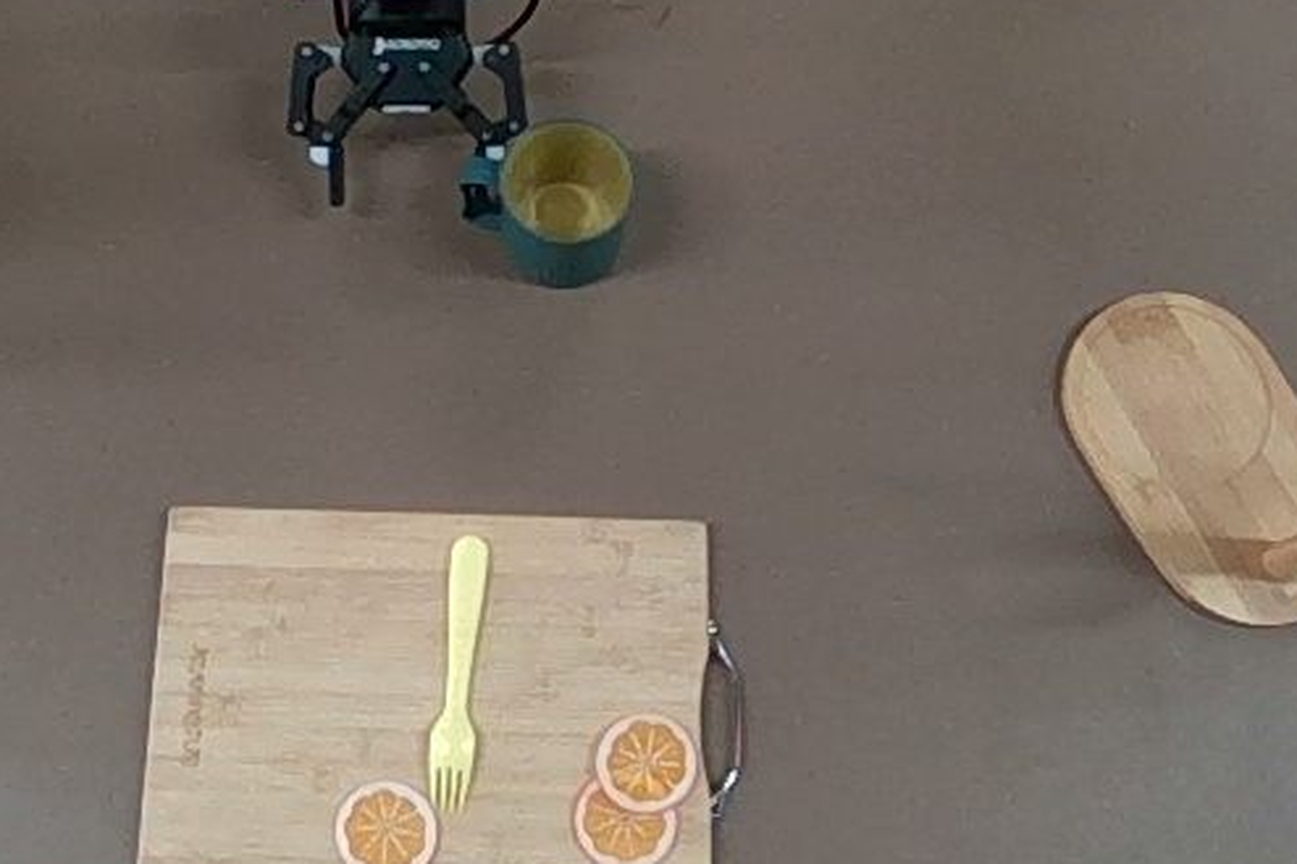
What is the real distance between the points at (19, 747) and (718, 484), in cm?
45.2
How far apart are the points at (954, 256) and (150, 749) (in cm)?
59.3
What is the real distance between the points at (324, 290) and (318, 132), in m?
0.108
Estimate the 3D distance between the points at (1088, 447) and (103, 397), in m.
0.621
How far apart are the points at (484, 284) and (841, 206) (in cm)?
24.3
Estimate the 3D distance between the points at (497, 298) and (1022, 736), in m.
0.413
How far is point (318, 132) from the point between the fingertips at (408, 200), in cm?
7.1
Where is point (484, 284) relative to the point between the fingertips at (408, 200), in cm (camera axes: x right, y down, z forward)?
4.9, 5.4, 3.1
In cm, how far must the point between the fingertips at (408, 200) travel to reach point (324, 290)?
8.5
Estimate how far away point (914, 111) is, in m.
1.165
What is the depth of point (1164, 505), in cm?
105.5
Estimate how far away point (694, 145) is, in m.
1.161
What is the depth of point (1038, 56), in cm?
117.9
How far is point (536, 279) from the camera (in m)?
1.119
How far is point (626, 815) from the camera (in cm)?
98.9
